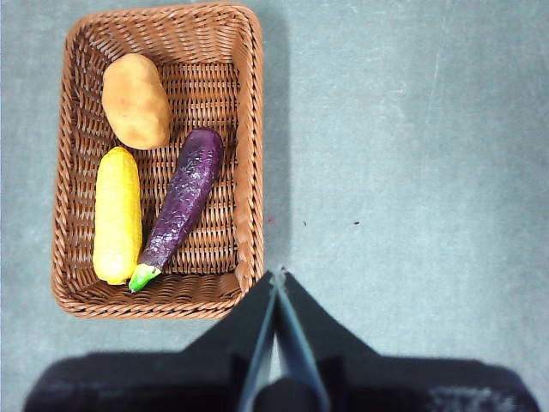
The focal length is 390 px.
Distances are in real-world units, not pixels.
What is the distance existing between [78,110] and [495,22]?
0.43m

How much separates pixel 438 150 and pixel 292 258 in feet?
0.61

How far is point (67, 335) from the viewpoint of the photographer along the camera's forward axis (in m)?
0.41

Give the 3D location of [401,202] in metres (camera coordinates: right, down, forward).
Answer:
(0.123, -0.002, 0.395)

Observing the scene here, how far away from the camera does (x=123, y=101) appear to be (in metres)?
0.35

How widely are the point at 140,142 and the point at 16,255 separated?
19.7 centimetres

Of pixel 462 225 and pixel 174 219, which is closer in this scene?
pixel 174 219

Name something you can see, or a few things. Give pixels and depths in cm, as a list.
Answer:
- orange-brown potato (135, 100): 35.4 cm
- purple eggplant (180, 202): 36.1 cm
- yellow corn cob (117, 213): 36.1 cm
- basket (250, 154): 34.9 cm

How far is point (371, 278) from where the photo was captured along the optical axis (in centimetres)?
38.9

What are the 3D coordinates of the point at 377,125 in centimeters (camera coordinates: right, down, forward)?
(10.1, -8.3, 40.7)

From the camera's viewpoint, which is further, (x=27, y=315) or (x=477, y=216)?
(x=27, y=315)

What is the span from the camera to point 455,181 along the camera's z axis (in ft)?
1.29

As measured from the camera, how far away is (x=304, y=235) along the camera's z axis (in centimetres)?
39.9

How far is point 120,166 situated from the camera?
1.211ft

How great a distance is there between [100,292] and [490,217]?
38.4 centimetres

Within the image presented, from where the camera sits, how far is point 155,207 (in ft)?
1.31

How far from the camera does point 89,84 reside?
38.8 cm

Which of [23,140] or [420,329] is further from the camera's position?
[23,140]
